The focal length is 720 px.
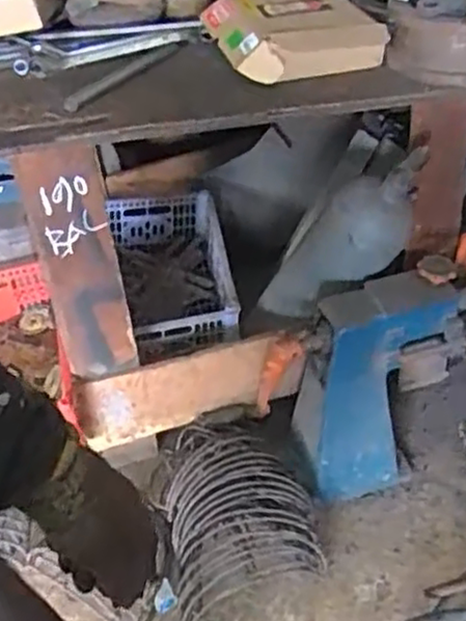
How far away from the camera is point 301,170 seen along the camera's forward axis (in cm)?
175.8

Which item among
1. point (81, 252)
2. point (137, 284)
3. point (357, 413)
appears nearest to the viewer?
point (81, 252)

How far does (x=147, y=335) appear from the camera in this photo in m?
1.46

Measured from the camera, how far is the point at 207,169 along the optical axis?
1.87 metres

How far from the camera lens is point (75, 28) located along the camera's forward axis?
4.441 ft

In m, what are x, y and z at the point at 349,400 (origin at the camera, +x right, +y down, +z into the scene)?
(0.213, 0.160, 1.342)

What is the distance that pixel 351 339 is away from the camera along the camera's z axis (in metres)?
1.25

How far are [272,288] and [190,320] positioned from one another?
176 millimetres

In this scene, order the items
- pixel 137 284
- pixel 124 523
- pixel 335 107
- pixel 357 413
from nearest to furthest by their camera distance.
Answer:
pixel 124 523 → pixel 335 107 → pixel 357 413 → pixel 137 284

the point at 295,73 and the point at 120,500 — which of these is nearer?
the point at 120,500

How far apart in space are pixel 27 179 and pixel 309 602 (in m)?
0.86

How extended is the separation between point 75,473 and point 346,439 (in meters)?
0.93

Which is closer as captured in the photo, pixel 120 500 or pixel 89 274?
pixel 120 500

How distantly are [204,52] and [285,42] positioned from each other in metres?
0.24

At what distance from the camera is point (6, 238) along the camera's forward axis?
1571 millimetres

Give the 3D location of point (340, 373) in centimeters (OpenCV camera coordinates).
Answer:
(19.4, 10.9, 131.3)

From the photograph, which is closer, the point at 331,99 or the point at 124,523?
the point at 124,523

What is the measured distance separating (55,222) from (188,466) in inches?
21.43

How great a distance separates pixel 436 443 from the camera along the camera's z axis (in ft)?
4.93

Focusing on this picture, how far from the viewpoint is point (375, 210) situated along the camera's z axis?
1.18 metres

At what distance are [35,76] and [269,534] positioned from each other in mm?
892

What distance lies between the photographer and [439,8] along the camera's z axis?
102.9 cm

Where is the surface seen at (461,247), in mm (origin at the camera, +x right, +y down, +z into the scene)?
(426, -119, 1333)
